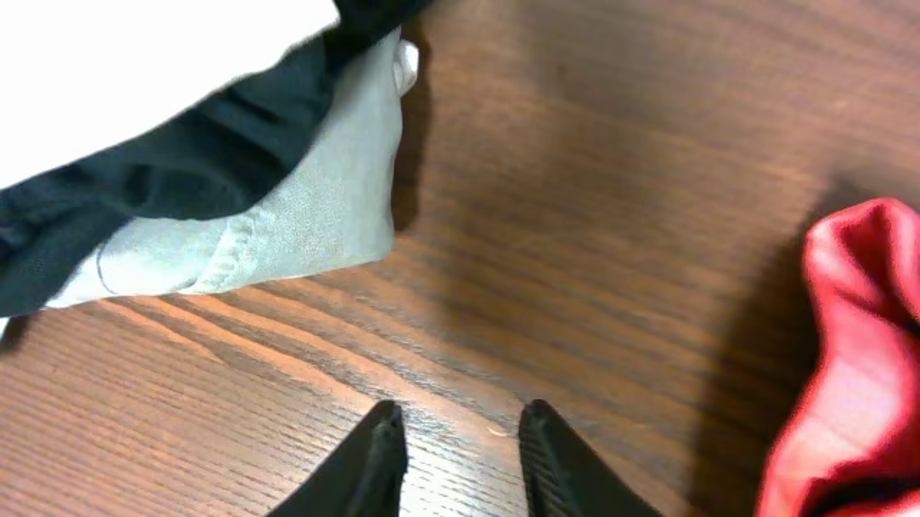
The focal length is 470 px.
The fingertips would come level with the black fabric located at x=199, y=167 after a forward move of 4 centimeters.
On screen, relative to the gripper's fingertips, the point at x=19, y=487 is lower.
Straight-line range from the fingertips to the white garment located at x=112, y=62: 10 centimeters.
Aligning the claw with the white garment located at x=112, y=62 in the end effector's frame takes 7 centimeters to the left and 7 centimeters up.
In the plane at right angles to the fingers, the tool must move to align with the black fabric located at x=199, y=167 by 6 centimeters to the left and 4 centimeters up.
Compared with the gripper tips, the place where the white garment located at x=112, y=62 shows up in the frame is higher.
